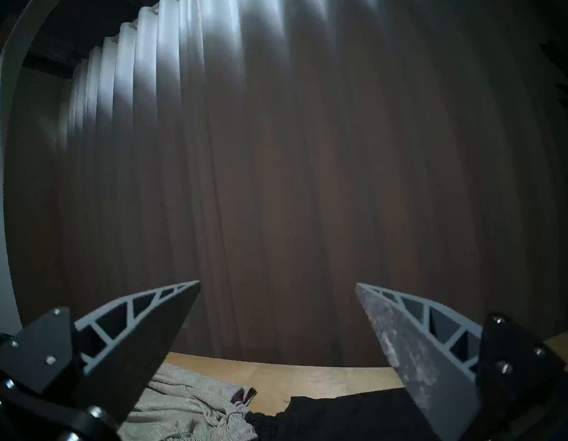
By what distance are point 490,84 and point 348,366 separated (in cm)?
125.3

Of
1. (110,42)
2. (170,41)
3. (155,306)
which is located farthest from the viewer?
(110,42)

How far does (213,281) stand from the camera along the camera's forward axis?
1.10 meters

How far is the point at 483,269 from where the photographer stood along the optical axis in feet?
2.41

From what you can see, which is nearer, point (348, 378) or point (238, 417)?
point (238, 417)

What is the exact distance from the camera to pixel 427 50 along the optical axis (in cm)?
77.1

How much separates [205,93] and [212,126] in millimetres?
200

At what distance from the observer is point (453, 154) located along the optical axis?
76.2 centimetres

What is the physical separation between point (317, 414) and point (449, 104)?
101.1 centimetres

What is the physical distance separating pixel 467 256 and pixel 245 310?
36.90 inches

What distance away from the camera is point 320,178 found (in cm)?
93.9

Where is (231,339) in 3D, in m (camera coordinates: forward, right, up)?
(1.090, -0.258, -0.582)

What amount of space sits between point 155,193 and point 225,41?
0.90 m

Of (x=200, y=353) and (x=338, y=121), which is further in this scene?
(x=200, y=353)

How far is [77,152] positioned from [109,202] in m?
0.65

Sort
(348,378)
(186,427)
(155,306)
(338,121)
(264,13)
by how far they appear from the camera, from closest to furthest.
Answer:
(155,306), (186,427), (348,378), (338,121), (264,13)

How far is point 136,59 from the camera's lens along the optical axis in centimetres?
129.6

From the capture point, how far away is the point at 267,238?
40.33 inches

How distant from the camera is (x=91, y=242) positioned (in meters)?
1.45

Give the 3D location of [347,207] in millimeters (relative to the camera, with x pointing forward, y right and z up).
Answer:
(905, 249, 51)

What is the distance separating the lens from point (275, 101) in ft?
3.30

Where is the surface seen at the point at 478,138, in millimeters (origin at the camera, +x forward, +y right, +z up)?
(729, 702, 295)

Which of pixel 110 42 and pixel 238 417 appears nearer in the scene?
pixel 238 417
